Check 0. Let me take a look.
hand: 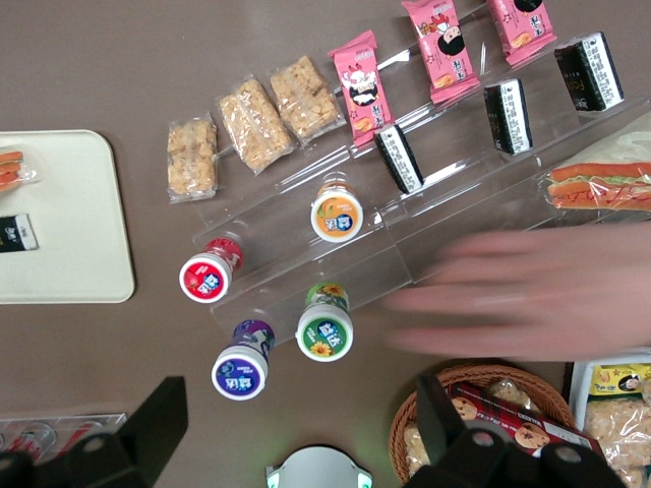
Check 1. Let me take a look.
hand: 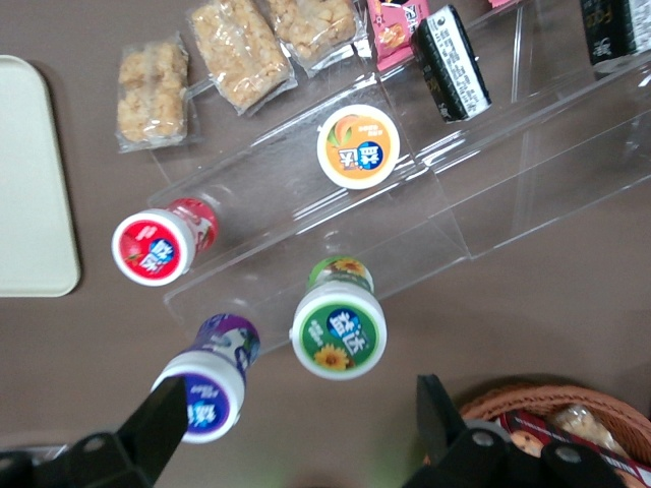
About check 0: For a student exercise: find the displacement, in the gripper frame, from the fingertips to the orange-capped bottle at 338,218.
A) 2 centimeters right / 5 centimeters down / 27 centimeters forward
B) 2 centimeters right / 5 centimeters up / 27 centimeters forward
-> B)
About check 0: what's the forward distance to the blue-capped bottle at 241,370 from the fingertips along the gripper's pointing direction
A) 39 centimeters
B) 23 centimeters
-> B)
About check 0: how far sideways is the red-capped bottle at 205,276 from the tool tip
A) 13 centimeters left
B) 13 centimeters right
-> A)
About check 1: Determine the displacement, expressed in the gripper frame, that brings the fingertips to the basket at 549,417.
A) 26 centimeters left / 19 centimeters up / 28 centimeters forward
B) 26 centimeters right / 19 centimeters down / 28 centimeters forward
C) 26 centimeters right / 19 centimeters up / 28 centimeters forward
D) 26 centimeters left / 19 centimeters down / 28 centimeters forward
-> B)
